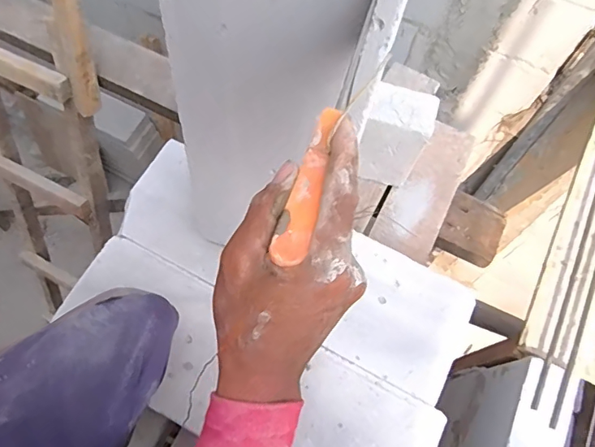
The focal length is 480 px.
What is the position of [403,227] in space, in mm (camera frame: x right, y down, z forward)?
(199, 7, 902)

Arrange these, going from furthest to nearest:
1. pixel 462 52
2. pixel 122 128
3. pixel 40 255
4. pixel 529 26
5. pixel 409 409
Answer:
pixel 122 128
pixel 40 255
pixel 462 52
pixel 529 26
pixel 409 409

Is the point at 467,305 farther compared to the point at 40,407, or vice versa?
the point at 467,305

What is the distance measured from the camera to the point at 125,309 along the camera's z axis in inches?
23.65

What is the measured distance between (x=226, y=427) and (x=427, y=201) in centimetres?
73.4

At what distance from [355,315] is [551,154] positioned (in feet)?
3.327

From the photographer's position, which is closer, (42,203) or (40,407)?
(40,407)

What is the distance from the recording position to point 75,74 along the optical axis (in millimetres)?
1029

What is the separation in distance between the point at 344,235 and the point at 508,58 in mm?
1220

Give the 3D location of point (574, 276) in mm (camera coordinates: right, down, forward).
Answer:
(475, 91, 834)

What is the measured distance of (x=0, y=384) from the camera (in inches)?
19.79

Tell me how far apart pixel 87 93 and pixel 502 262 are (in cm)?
178.8

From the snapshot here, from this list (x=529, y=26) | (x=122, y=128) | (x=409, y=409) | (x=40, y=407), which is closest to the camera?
(x=40, y=407)

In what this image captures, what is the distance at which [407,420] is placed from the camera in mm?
709

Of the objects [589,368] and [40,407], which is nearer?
[40,407]

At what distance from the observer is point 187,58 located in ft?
1.442

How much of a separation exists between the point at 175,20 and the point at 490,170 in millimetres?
1453

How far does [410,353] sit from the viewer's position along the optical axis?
2.429ft

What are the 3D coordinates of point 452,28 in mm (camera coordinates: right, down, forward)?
(403, -508, 1255)

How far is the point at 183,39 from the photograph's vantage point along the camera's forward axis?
1.395 ft

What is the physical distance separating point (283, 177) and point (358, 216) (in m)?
0.640

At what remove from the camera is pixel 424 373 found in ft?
2.400

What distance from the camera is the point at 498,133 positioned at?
150.0cm
